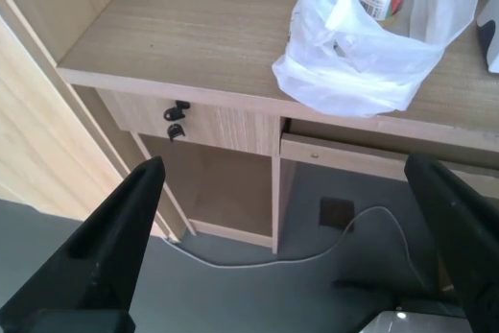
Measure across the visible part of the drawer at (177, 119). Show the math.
Real size: about 28.9 cm
Endpoints: (107, 108), (279, 136)
Size in pixels = sqrt((279 - 107)^2 + (136 - 108)^2) = 174 px
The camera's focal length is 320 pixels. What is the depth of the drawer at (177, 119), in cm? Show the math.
Depth = focal length * real size / size in pixels = 320 * 28.9 / 174 = 53.1 cm
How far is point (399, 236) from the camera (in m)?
1.04
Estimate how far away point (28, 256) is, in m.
1.10
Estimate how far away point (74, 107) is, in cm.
50.4
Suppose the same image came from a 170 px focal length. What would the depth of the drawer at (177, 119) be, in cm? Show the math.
Depth = focal length * real size / size in pixels = 170 * 28.9 / 174 = 28.2 cm
